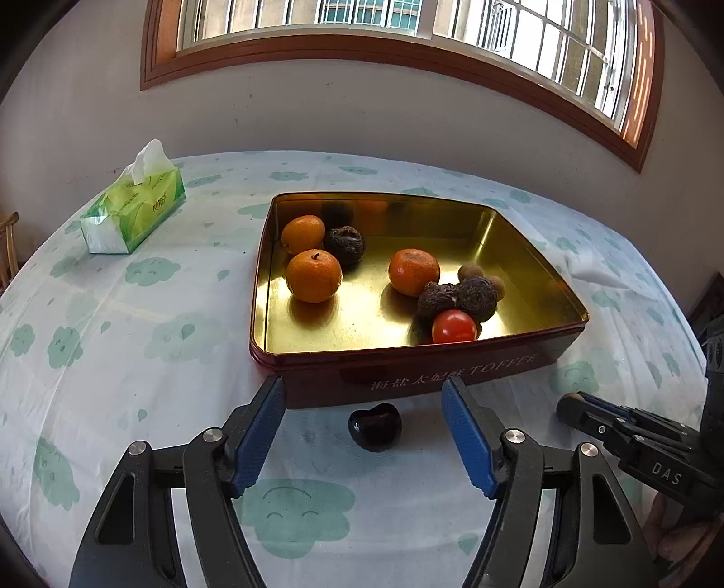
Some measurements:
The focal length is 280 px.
1. Please provide the camera-relative position of the green tissue pack as an (x, y, z) triple in cm, using the convention x forward, y right, z down.
(23.6, -25.7, -13.5)
